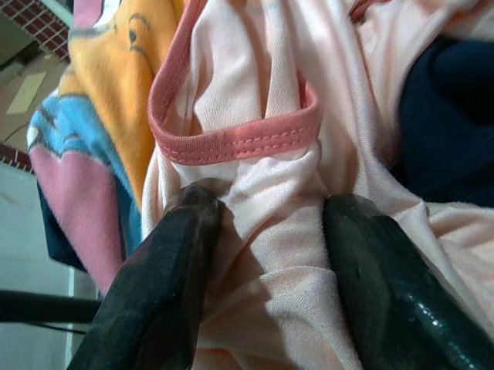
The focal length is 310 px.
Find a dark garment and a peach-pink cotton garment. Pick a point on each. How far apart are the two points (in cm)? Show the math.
Dark garment: pixel (446, 103), depth ≈ 9.3 cm
Peach-pink cotton garment: pixel (275, 95), depth ≈ 9.5 cm
Difference across the image ≈ 5.1 cm
Depth difference = 9.5 - 9.3 = 0.2 cm
Distance = √(difference across the image² + depth difference²) = √(5.1² + 0.2²) = 5.1 cm
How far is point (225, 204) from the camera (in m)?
0.098
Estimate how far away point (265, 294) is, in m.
0.078
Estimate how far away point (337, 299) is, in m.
0.076
